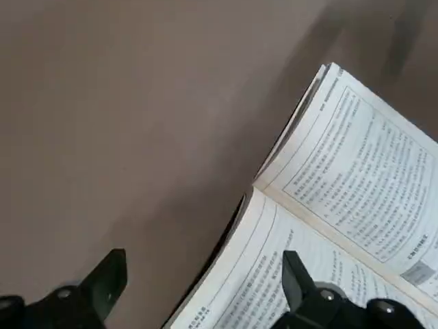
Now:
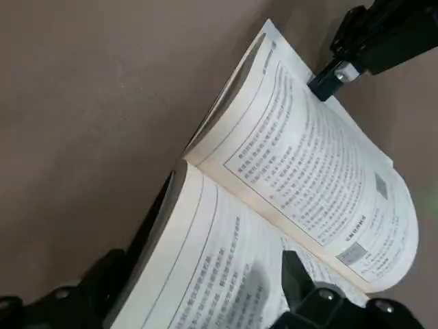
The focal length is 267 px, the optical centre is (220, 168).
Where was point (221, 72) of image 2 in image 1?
[278, 116]
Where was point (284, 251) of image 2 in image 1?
on the gripper
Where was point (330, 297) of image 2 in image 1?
on the gripper
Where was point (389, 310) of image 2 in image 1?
on the gripper
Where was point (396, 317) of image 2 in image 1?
on the gripper
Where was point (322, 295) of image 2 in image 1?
on the gripper
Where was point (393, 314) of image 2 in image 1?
on the gripper
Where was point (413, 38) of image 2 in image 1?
out of view
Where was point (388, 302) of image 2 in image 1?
on the gripper
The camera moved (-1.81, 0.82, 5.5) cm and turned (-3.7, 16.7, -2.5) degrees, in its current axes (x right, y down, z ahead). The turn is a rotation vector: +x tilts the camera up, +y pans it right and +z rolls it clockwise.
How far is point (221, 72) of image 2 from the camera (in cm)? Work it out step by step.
Same point in image 1: (278, 116)
Lens distortion: small
With the camera's turn undone = (278, 116) rotated by (3.7, -16.7, 2.5) degrees = (202, 100)
Shift in y = 100 - 72 = 28 px
Pixels from centre = 100 - 168 = -68 px
Depth = (focal length * move down - pixels from centre * move ahead) / shift = (267 * 0.82 - (-68) * 5.5) / 28 = (218.94 - (-374)) / 28 = 592.94 / 28 = 21.2 cm
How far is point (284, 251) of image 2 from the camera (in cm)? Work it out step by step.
Same point in image 1: it moves with the camera, so can't triangulate
Depth by eye ≈ 13.7 cm
